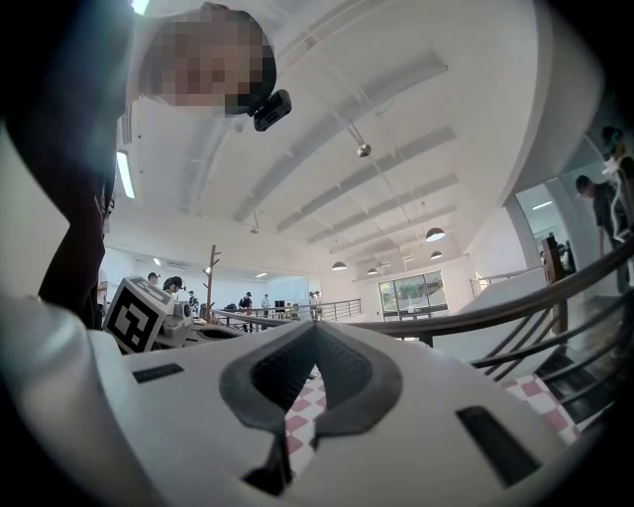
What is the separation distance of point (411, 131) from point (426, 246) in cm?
486.0

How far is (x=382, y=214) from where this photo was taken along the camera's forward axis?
14.615 feet

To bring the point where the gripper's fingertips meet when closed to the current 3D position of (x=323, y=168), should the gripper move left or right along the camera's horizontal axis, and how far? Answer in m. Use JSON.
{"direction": "right", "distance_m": 0.163}

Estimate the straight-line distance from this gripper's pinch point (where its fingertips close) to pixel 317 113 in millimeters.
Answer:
2763

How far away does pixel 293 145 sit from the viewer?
7.721 ft

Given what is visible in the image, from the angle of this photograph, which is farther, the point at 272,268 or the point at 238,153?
the point at 272,268

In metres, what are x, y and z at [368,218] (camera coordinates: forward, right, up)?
(4.631, 1.663, 1.042)

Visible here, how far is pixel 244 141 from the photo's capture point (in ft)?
6.882

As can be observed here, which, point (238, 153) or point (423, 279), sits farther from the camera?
point (423, 279)

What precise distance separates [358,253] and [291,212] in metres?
3.698

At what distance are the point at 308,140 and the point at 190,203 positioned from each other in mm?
3213

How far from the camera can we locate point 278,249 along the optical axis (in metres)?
5.400

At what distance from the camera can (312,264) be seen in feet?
19.857

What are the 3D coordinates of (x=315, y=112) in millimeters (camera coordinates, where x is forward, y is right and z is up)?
(1810, -12, 2112)

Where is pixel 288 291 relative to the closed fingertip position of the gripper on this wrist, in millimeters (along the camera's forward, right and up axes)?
(5725, -1094, -1588)

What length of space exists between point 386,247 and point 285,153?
5.440 meters

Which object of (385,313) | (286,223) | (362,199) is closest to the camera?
(362,199)

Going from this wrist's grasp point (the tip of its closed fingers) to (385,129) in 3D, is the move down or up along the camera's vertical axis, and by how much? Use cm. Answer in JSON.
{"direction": "up", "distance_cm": 223.5}

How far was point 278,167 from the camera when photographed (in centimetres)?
280.6

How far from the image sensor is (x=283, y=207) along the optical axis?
422.5 cm

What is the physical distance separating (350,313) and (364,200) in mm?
4385

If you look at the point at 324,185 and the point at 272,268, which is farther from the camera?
the point at 272,268

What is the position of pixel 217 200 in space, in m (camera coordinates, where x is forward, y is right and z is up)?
(3.382, -2.563, 1.302)

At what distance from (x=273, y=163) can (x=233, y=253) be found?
3.027 m

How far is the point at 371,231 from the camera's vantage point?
565.7cm

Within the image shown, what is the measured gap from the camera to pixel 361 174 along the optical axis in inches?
127.92

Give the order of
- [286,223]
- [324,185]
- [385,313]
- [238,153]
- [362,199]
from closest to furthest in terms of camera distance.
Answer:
[238,153] < [324,185] < [362,199] < [286,223] < [385,313]
